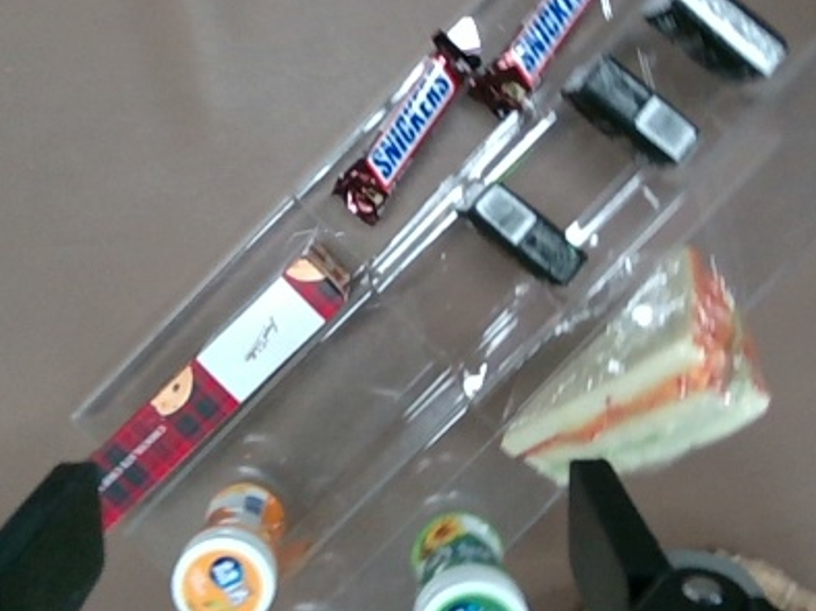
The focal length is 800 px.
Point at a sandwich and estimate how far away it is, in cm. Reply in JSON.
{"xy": [665, 380], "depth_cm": 36.1}
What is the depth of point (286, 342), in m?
0.490
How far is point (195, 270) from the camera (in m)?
0.597
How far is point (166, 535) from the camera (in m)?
0.591
